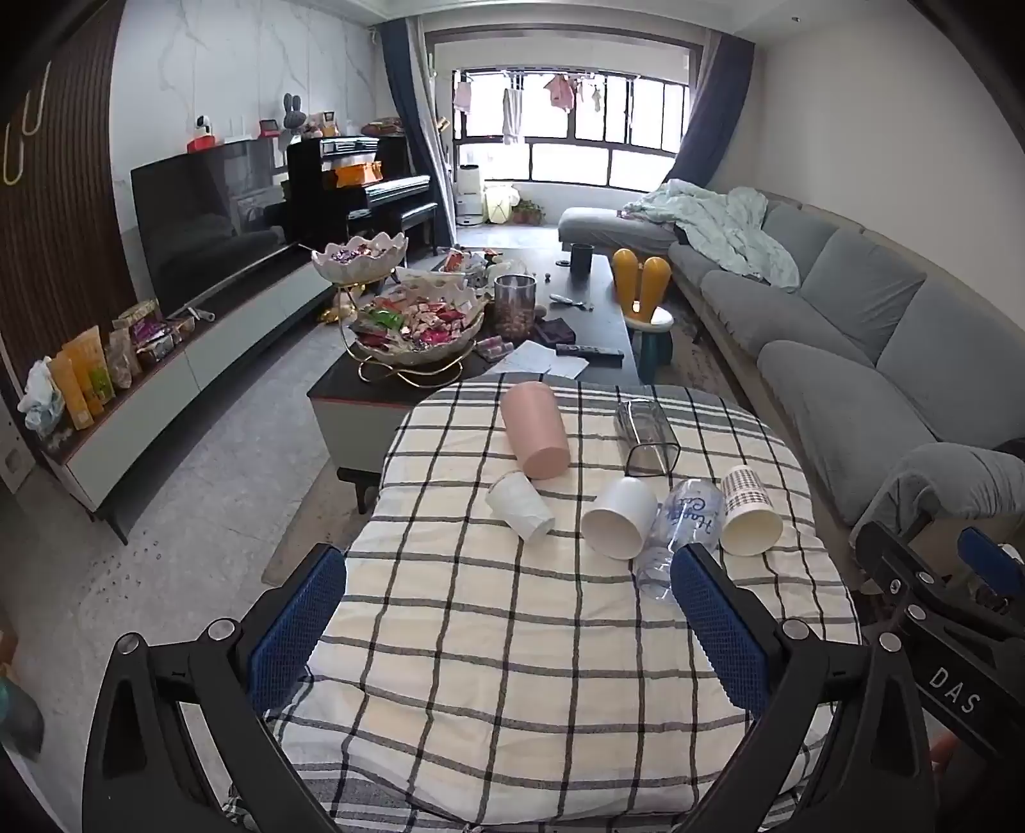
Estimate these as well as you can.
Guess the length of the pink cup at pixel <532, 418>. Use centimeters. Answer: 12.3 centimetres.
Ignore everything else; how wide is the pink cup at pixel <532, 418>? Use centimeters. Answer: 6.6 centimetres.
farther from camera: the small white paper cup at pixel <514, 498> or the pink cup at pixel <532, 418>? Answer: The pink cup.
